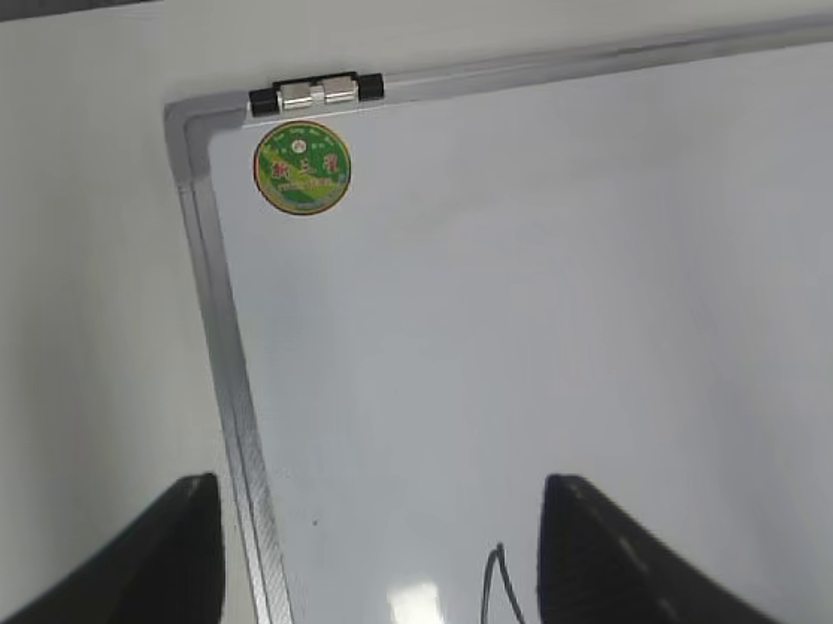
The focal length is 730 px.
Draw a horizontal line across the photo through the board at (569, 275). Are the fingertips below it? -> yes
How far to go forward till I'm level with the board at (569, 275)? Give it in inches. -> 12.1
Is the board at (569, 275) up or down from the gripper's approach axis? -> down
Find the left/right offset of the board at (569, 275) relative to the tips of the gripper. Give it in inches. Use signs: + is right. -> +4.6
